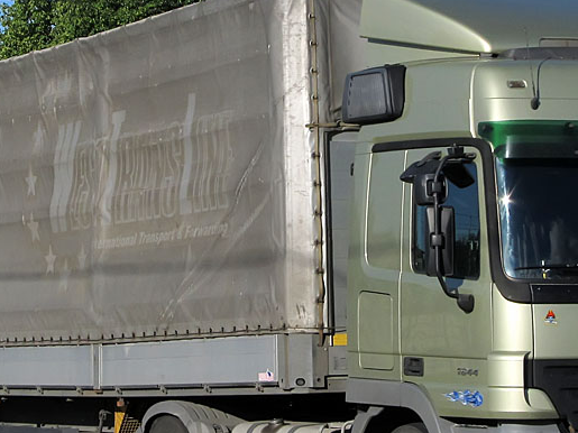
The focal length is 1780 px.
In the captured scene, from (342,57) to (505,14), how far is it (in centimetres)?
133

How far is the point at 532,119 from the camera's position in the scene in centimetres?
1075

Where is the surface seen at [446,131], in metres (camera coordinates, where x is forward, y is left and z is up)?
(11.10, -0.98, 0.53)

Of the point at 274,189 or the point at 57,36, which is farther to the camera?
the point at 57,36

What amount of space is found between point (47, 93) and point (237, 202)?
3.49 metres

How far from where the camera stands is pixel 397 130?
11605mm

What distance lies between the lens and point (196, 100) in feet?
44.5

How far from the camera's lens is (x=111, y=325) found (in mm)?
14567

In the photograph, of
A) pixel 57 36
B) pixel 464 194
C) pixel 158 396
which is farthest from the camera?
pixel 57 36

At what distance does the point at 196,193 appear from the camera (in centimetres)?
1348

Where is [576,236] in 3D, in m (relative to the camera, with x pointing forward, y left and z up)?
(10.54, -1.71, -0.12)

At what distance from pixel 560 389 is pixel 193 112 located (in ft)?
14.3

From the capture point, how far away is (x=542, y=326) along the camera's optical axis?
10.3 metres

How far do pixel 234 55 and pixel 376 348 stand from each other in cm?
271

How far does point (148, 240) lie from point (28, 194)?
2260 mm

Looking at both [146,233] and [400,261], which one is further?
[146,233]

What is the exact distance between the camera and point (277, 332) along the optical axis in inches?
490

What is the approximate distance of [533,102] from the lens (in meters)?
10.8

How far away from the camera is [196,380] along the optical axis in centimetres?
1345

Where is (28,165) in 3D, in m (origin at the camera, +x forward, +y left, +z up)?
(16.02, 2.33, 0.46)

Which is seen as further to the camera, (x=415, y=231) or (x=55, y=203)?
(x=55, y=203)

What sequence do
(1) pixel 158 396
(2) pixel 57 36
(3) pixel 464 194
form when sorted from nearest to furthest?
(3) pixel 464 194
(1) pixel 158 396
(2) pixel 57 36

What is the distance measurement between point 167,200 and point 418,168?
136 inches
